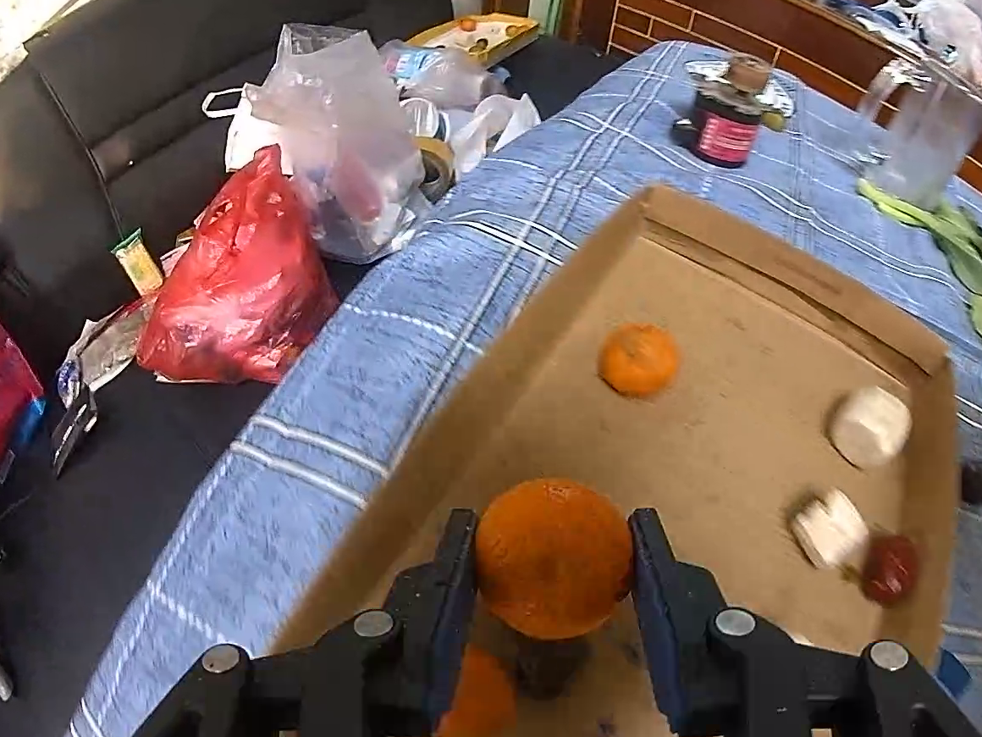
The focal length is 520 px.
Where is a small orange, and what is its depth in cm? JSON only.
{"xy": [639, 357], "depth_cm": 20.9}
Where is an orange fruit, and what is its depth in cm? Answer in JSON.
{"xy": [554, 544], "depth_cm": 9.7}
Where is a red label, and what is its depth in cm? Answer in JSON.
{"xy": [724, 139], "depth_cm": 34.8}
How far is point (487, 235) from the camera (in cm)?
26.5
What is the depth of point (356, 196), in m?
0.602
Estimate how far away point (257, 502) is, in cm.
17.2
